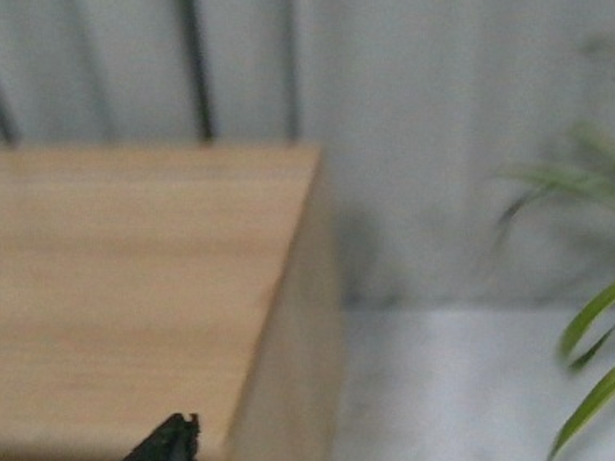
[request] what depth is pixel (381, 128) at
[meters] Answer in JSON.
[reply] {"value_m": 0.519}
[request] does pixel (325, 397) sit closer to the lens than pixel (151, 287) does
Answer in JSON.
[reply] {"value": false}
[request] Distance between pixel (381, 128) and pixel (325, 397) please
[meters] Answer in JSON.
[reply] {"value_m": 0.213}
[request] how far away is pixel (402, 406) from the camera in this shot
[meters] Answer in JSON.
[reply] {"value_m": 0.508}
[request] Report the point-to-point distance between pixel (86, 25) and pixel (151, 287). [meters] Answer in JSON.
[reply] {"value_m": 0.266}
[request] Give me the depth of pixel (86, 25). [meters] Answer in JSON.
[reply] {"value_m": 0.496}
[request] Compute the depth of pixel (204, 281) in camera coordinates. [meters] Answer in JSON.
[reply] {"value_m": 0.316}
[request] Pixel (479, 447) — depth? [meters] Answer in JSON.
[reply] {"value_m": 0.466}
